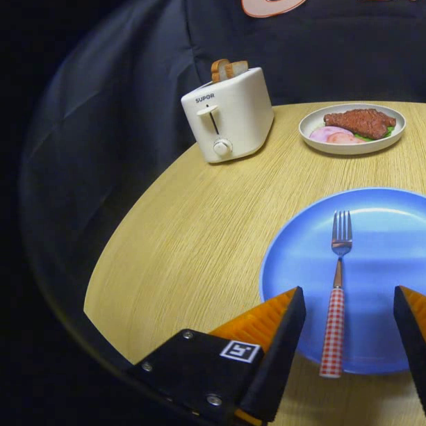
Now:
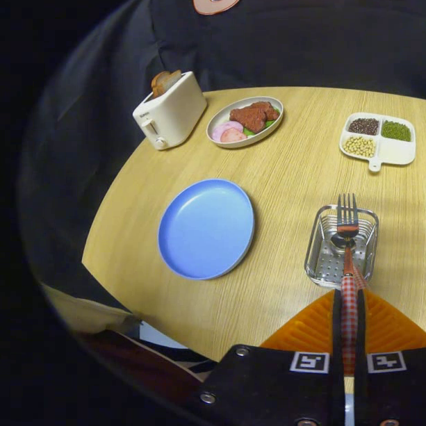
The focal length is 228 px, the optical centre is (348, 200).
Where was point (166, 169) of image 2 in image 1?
[233, 188]
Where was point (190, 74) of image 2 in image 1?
[258, 69]
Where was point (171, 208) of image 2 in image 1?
[281, 238]
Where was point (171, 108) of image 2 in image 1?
[245, 96]
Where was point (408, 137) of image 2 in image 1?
out of view
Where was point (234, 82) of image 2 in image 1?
[290, 101]
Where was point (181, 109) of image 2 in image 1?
[255, 105]
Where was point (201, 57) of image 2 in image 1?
hidden
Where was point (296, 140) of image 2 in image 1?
out of view
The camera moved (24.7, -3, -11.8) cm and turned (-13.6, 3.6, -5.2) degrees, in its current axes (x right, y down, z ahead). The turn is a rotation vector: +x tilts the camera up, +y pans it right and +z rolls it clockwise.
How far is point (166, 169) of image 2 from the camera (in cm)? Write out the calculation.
Match in image 1: (233, 188)
Lens distortion: too large to triangulate
Estimated depth ≈ 41.5 cm
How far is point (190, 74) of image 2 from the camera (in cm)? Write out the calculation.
Match in image 1: (258, 69)
Lens distortion: too large to triangulate
Estimated depth ≈ 39.8 cm
